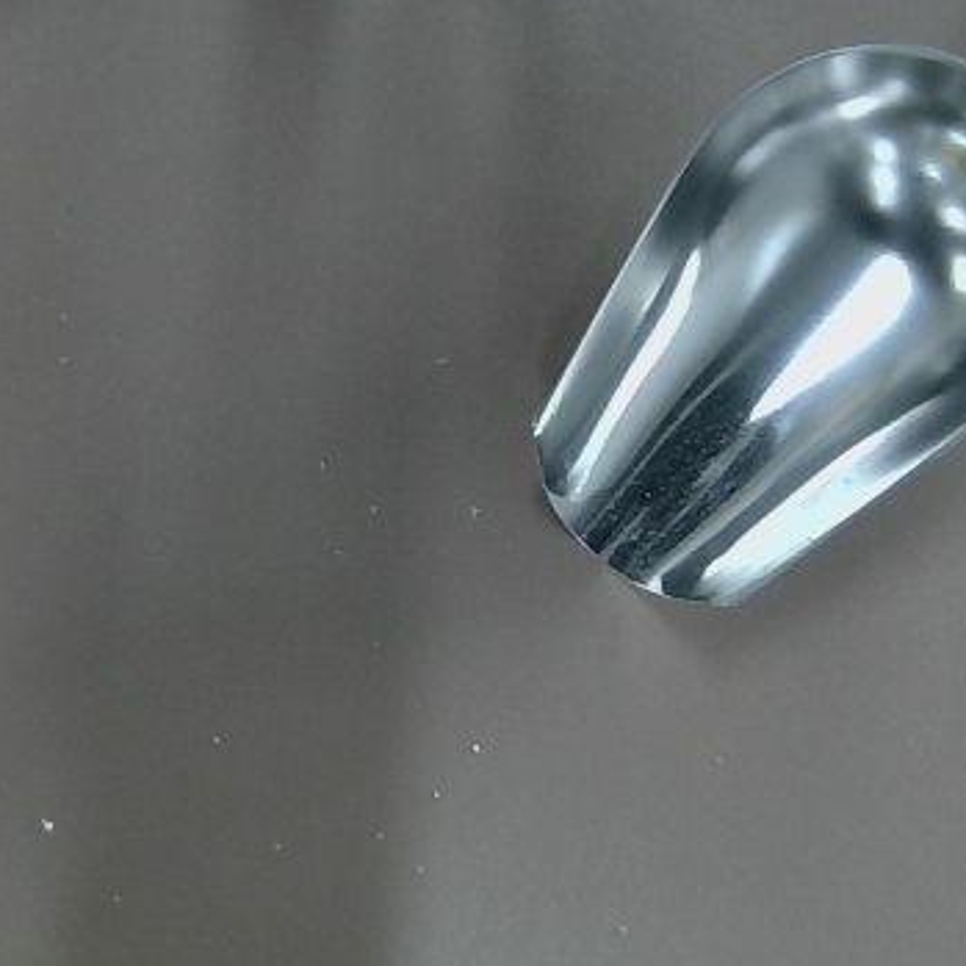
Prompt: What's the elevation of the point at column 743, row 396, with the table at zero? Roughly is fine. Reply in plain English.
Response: Its height is 26 mm.

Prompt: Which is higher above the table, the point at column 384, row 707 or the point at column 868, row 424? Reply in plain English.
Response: The point at column 868, row 424 is higher.

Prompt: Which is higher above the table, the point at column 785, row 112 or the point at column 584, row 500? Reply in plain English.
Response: It's the point at column 785, row 112.

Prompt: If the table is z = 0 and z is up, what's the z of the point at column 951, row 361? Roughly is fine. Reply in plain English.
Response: It's 34 mm up.

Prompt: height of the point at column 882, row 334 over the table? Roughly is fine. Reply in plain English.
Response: It's 31 mm up.

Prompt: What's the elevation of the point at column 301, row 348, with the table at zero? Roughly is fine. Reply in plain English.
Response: It's 0 mm up.

